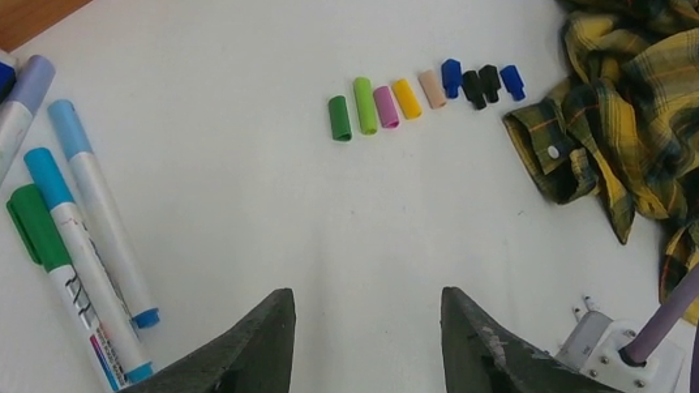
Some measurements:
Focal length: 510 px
**Question:** I'm wondering how far the cyan cap at 69,129 is from the white marker at 107,226.
A: 3 centimetres
B: 11 centimetres
C: 5 centimetres
**Answer:** C

**Question:** From end to end, how long is the green cap at 25,206?
A: 4 centimetres
B: 8 centimetres
**Answer:** A

**Question:** Depth of the white marker at 107,226 from the viewer?
A: 14 centimetres
B: 44 centimetres
C: 25 centimetres
D: 77 centimetres
**Answer:** C

**Question:** What's the distance to the green cap at 25,206 from the camera position?
A: 46 centimetres
B: 23 centimetres
**Answer:** B

**Question:** How far away from the viewer does the cyan cap at 69,129 sit?
A: 45 centimetres
B: 80 centimetres
C: 25 centimetres
**Answer:** C

